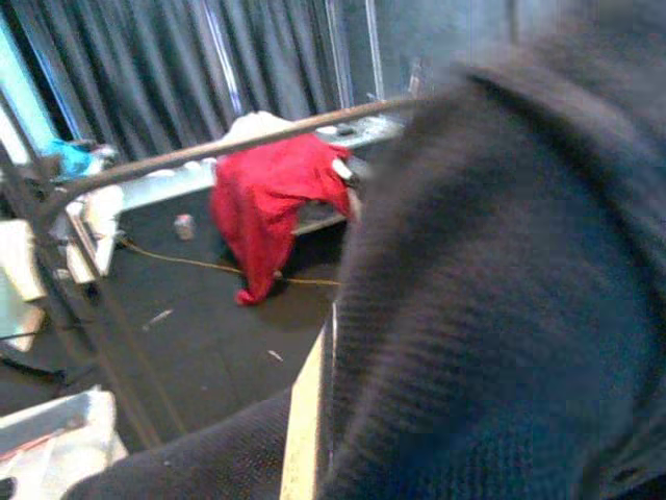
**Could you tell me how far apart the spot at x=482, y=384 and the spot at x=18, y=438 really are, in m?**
1.146 m.

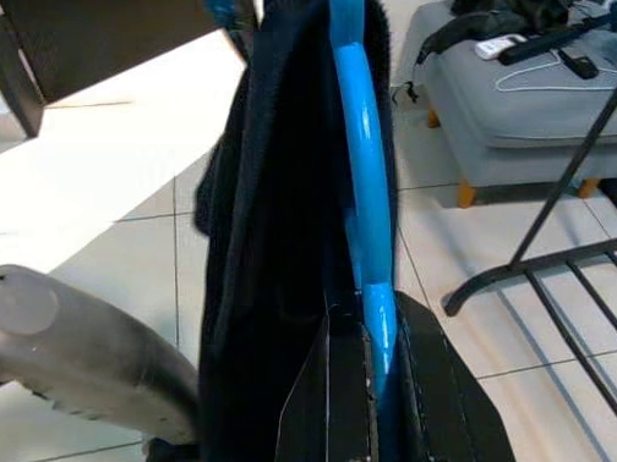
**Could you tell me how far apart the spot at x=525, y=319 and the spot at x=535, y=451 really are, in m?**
0.271 m.

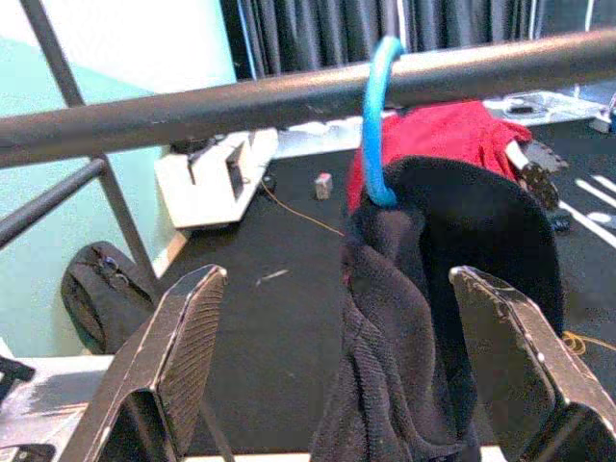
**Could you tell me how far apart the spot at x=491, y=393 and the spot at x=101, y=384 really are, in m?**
0.079 m.

